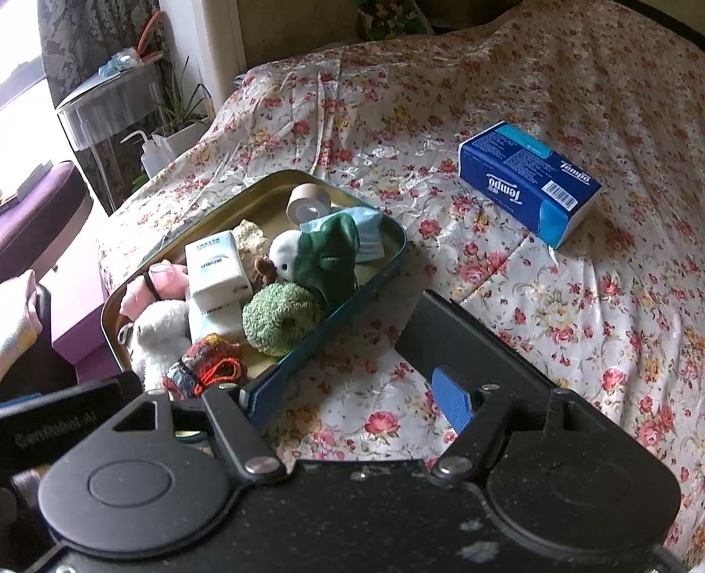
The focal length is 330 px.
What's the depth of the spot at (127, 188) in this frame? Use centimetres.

About 83.4 centimetres.

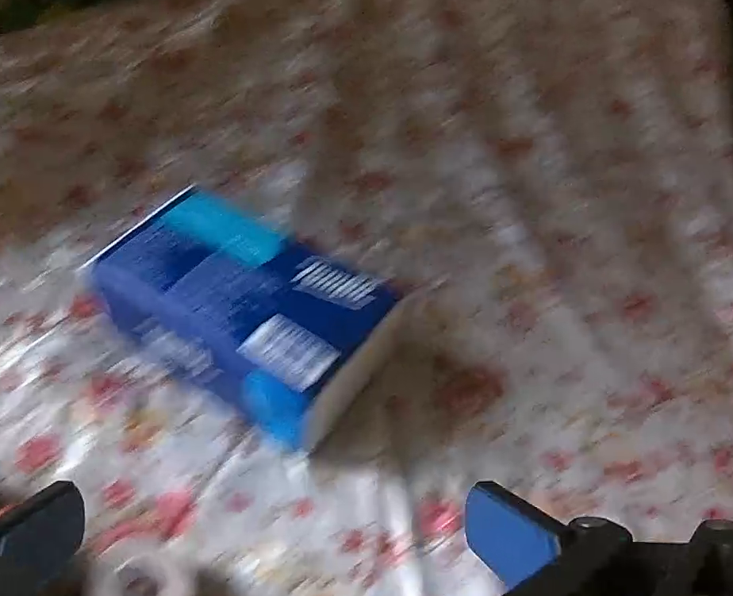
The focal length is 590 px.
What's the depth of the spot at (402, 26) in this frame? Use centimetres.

About 71.2 centimetres.

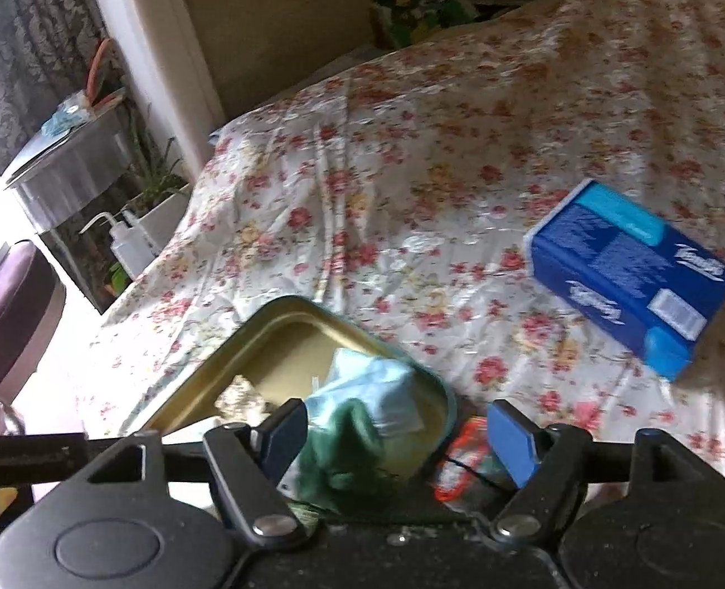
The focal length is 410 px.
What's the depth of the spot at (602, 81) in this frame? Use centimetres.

About 46.8 centimetres.

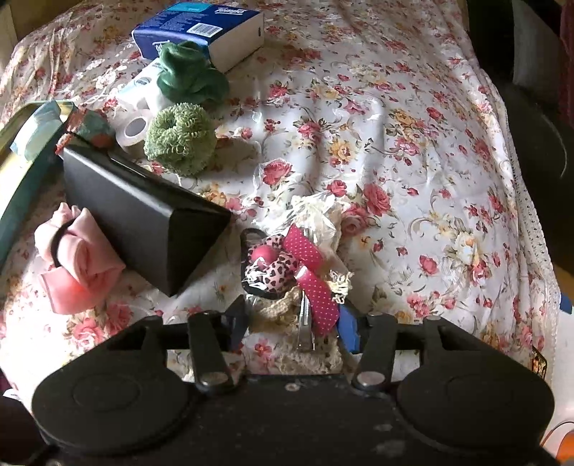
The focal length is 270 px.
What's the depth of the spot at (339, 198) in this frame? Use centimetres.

About 19.8 centimetres.

